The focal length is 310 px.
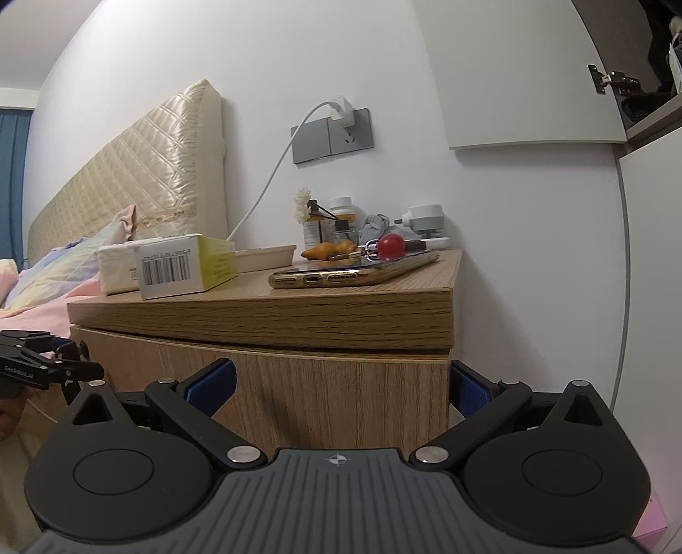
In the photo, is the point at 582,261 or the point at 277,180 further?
the point at 277,180

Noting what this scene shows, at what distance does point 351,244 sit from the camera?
0.50 m

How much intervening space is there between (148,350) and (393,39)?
2.236 ft

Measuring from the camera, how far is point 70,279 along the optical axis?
0.51 m

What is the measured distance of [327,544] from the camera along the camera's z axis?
0.112 feet

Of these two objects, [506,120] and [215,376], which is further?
[506,120]

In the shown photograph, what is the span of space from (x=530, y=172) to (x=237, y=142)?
0.64 meters

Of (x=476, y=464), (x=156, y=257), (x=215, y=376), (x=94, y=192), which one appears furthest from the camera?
(x=94, y=192)

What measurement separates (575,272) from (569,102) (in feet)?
1.01

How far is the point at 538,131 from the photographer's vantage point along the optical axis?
0.42 m

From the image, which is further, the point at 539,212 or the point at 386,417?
the point at 539,212

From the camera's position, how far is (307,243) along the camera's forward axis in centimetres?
60.5

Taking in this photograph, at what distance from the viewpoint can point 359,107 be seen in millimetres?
565

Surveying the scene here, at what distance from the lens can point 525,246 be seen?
489 mm

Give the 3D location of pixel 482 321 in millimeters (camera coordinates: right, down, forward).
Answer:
(266, 66, 541)

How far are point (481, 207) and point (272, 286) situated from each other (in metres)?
0.46

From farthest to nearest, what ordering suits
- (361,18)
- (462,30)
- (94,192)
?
(94,192) > (361,18) > (462,30)

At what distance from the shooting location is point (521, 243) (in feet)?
1.61

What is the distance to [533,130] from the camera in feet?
1.40

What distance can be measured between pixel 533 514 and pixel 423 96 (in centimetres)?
63.3

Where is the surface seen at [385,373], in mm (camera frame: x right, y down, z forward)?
(19, 34, 118)

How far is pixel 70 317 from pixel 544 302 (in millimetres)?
716

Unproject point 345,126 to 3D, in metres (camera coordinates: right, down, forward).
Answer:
(0.017, -0.314, 0.576)
